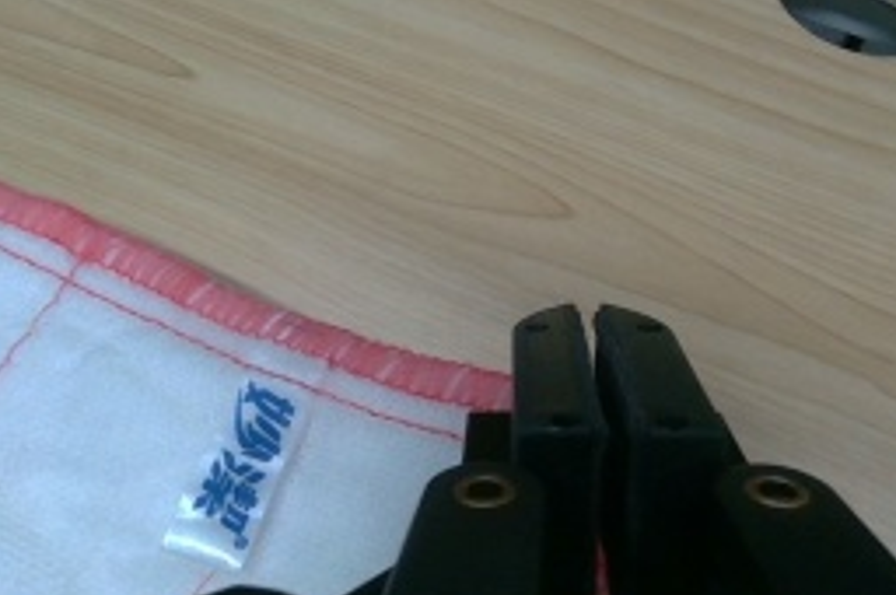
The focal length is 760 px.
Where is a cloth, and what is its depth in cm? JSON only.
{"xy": [12, 383], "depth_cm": 14.2}
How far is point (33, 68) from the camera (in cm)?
18.3
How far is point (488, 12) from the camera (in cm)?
19.4
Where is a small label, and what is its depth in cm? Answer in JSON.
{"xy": [225, 505], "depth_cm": 13.1}
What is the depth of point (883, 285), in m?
0.156
